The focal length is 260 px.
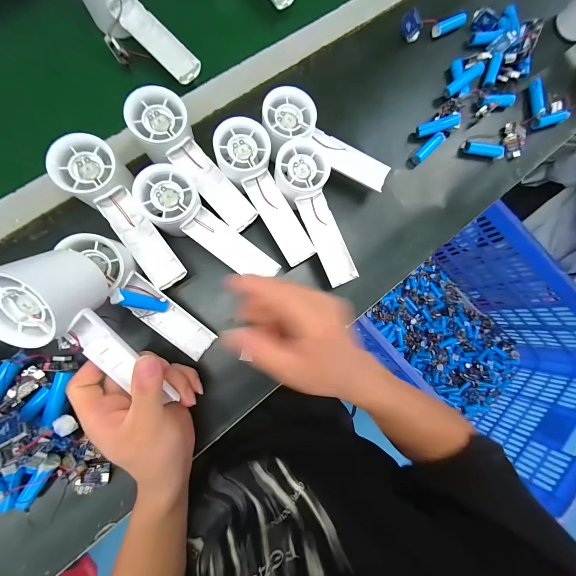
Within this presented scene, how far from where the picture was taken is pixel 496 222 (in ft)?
1.891

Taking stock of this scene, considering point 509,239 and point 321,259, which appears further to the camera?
point 509,239

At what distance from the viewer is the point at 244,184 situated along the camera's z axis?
28.2 centimetres

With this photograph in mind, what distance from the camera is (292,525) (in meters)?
0.244

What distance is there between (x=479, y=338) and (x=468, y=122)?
2.097ft

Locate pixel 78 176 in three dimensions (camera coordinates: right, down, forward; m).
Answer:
(-0.198, -0.106, 0.247)

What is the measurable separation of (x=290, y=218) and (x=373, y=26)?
1.021ft

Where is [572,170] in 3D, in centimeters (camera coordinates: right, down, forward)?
(57.1, -23.5, 52.3)

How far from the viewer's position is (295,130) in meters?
0.281

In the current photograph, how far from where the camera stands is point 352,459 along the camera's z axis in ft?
1.301

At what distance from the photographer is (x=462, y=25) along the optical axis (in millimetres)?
378

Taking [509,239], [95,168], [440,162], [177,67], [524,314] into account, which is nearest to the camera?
[95,168]

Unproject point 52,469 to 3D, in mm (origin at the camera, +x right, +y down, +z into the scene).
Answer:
(-221, 171, 245)

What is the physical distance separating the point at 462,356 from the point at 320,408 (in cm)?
57.4

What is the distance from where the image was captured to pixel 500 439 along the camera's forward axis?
2.222 feet

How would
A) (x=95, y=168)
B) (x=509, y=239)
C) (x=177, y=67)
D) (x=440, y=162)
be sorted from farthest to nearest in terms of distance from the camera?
(x=509, y=239)
(x=440, y=162)
(x=177, y=67)
(x=95, y=168)

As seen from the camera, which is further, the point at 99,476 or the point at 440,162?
the point at 440,162

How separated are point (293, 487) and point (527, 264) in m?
0.700

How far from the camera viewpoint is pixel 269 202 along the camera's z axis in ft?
0.936

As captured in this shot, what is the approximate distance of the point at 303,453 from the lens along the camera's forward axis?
40.4 centimetres

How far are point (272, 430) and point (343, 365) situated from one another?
0.266 metres

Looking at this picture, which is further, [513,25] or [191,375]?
[513,25]

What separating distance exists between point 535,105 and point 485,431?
30.30 inches
